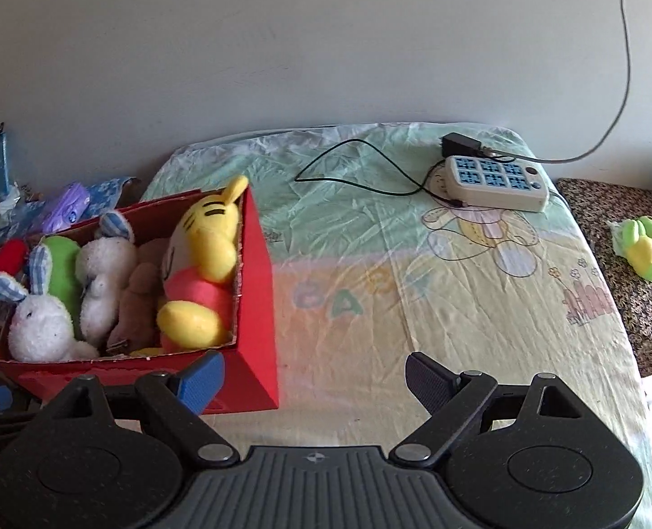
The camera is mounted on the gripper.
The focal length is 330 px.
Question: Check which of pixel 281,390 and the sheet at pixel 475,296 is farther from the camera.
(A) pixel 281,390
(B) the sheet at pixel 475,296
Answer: (B) the sheet at pixel 475,296

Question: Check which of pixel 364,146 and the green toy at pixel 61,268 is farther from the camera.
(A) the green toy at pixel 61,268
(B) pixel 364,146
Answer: (B) pixel 364,146

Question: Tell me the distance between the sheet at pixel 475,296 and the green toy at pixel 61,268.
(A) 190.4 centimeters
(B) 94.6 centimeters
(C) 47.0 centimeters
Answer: (C) 47.0 centimeters

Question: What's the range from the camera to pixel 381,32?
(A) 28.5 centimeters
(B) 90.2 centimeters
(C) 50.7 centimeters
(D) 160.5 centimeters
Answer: (C) 50.7 centimeters

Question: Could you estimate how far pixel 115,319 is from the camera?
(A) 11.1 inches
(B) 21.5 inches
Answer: (A) 11.1 inches

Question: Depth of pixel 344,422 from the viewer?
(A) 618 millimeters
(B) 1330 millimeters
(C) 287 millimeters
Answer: (C) 287 millimeters

